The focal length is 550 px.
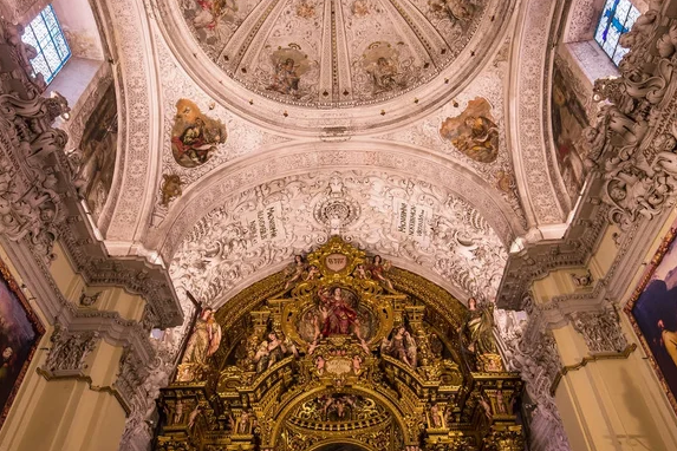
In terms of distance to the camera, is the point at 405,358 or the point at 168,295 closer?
the point at 168,295

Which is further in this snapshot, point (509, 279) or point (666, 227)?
point (509, 279)

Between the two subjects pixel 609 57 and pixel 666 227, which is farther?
pixel 609 57

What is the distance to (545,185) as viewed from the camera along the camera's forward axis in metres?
10.5

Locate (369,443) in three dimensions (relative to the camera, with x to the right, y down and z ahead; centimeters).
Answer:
(62, 440, 1116)

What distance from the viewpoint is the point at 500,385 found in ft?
36.7

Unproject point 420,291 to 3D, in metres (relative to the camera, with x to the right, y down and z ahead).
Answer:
(2.10, 1.69, 14.27)

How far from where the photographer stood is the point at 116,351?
8572 mm

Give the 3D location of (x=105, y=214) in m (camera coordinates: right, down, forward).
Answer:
(-4.32, -0.21, 10.31)

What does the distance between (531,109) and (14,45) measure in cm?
894

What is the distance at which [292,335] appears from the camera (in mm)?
13021

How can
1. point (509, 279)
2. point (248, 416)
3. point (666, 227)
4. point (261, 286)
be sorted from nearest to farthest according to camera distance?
point (666, 227), point (509, 279), point (248, 416), point (261, 286)

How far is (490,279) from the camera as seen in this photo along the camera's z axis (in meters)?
12.4

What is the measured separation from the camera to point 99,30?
1036cm

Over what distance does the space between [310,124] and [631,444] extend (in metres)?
8.85

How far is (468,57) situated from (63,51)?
7.98 meters

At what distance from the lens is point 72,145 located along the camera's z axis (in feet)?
30.7

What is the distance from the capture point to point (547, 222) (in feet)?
32.9

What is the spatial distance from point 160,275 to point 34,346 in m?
2.42

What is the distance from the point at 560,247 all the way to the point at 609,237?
2.86 ft

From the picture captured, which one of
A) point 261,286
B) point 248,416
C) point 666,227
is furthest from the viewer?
point 261,286

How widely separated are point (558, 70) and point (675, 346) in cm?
578

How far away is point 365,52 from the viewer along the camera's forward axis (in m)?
13.5
